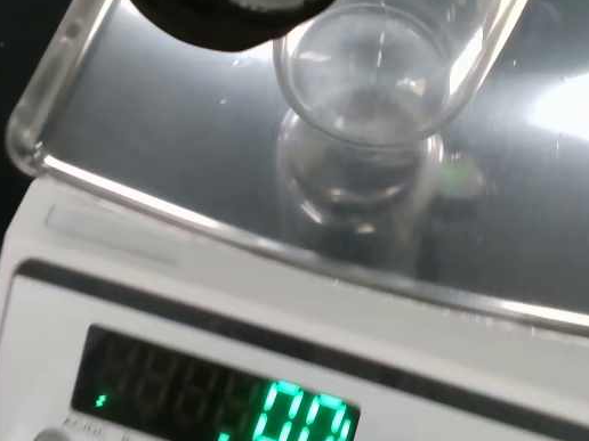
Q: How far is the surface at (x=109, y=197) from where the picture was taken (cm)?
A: 19.5 cm or so.
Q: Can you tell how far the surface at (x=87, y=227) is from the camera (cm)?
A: Around 19.4 cm.
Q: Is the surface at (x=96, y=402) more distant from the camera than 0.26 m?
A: no
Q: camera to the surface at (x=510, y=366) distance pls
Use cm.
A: The surface at (x=510, y=366) sits about 18.0 cm away.
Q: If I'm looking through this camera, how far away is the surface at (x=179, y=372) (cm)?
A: Its depth is about 19.0 cm.
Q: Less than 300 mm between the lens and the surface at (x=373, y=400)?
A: yes
